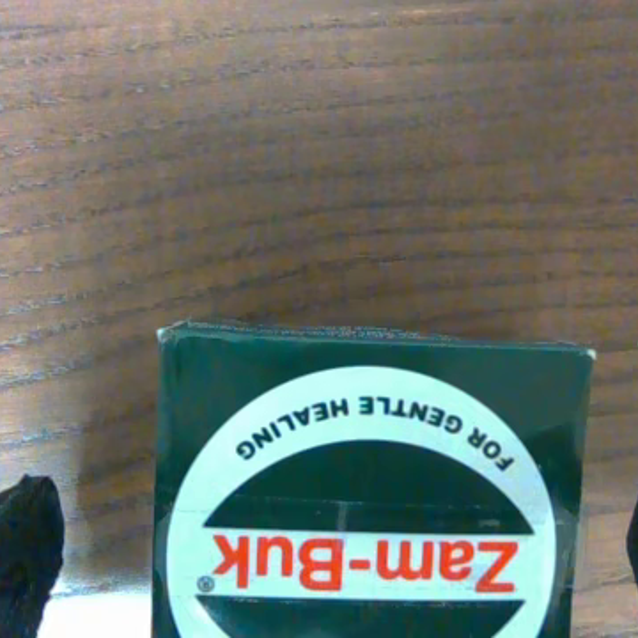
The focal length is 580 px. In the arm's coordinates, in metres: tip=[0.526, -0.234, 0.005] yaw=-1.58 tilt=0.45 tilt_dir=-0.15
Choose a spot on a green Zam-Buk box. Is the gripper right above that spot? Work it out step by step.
Green Zam-Buk box: at (371, 459)
Going straight down, the gripper lands at: (342, 527)
Gap right in the picture: about 0.003 m
Gap up in the picture: about 0.014 m
Picture right, in the arm's axes = (cos(yaw), sin(yaw)) = (cos(-1.58), sin(-1.58)) = (-0.009, -1.000)
Picture up, in the arm's axes = (-sin(yaw), cos(yaw)) = (1.000, -0.009)
Move = gap right * picture right + gap up * picture up = 0.003 * (-0.009, -1.000) + 0.014 * (1.000, -0.009) = (0.014, -0.003) m
New position = tip + move = (0.526, -0.234) + (0.014, -0.003) = (0.540, -0.237) m
Distance to move = sqrt(0.014^2 + (-0.003)^2) = 0.014 m
Lined up (within 0.02 m)? 0.014 < 0.02, so yes
